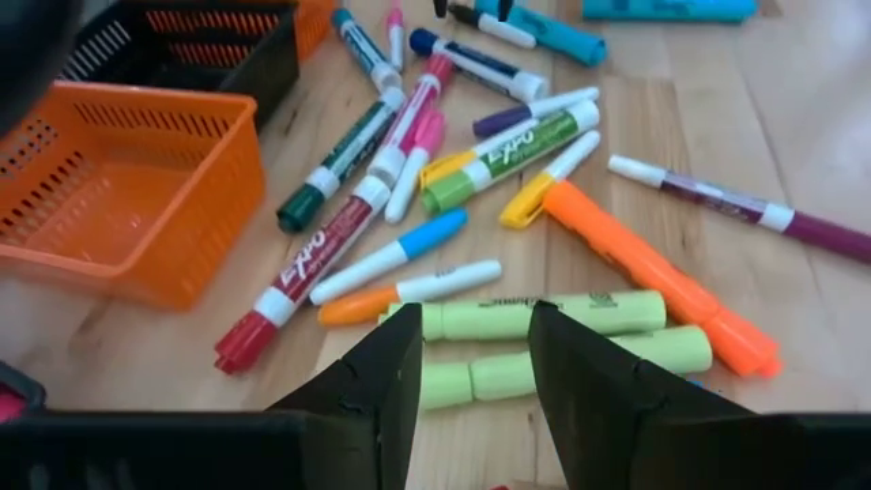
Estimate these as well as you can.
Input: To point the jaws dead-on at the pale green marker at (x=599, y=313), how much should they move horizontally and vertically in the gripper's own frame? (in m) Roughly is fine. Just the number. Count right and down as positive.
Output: [0.06, 0.03]
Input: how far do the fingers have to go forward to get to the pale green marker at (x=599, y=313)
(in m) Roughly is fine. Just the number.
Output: 0.07
